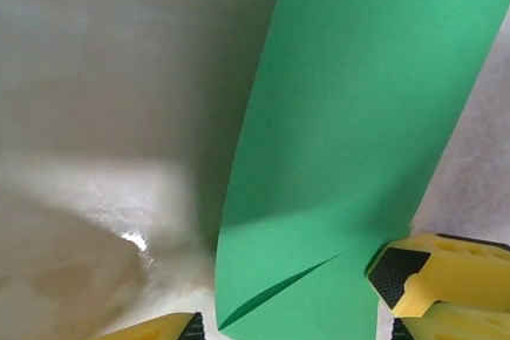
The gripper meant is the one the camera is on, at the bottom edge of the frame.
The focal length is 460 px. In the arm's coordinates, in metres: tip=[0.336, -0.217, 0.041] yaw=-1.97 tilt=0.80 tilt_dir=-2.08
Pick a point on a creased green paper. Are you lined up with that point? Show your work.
Creased green paper: pixel (383, 83)
Spot straight below the gripper: (220, 273)
Gap right in the picture: about 0.055 m
Gap up in the picture: about 0.035 m
Picture right, in the arm's axes = (cos(yaw), sin(yaw)) = (cos(-1.97), sin(-1.97)) = (-0.389, -0.921)
Picture up, in the arm's axes = (-sin(yaw), cos(yaw)) = (0.921, -0.389)
Move = gap right * picture right + gap up * picture up = 0.055 * (-0.389, -0.921) + 0.035 * (0.921, -0.389) = (0.011, -0.064) m
Goal = tip + move = (0.336, -0.217) + (0.011, -0.064) = (0.347, -0.281) m
Distance to move = sqrt(0.011^2 + (-0.064)^2) = 0.065 m
Lined up (within 0.02 m)? 0.065 >= 0.02, so no
